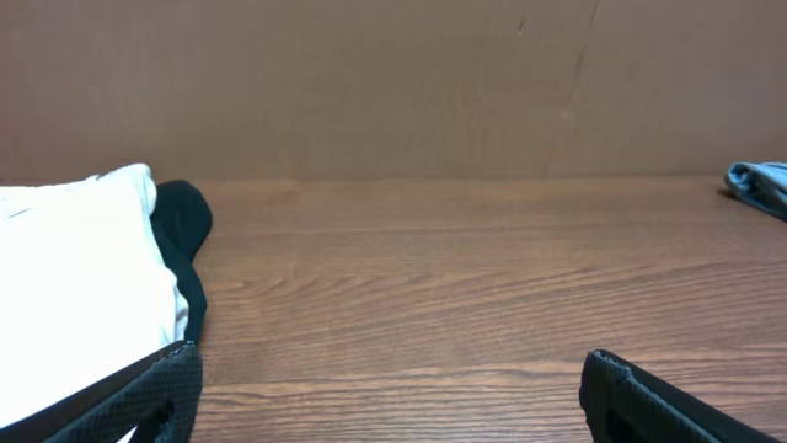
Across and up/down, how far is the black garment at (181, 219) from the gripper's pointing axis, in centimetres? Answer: 24.1 to the left, then 12.1 down
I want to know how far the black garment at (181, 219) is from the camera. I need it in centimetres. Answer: 44.7
